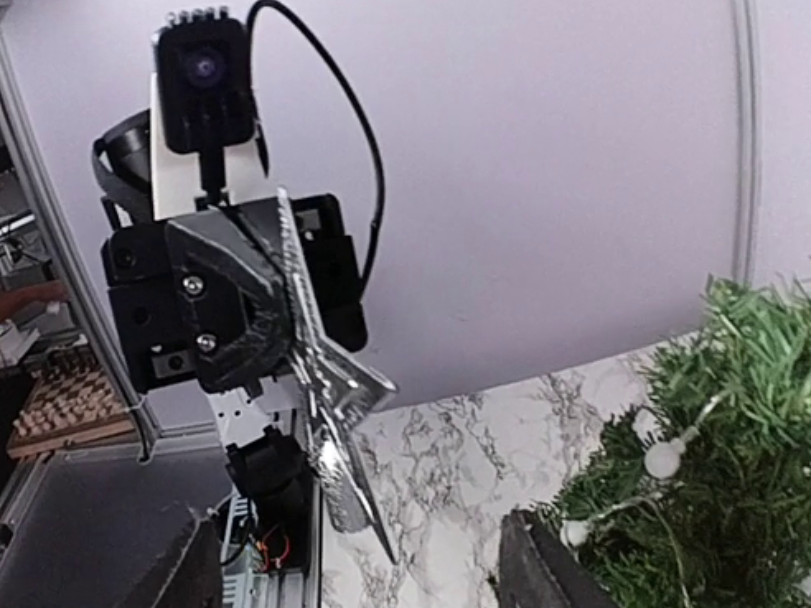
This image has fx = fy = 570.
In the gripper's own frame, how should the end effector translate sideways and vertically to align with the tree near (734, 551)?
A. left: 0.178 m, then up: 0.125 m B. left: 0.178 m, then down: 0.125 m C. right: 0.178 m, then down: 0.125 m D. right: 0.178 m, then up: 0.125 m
C.
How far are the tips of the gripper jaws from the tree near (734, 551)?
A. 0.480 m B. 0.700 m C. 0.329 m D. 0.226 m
D.
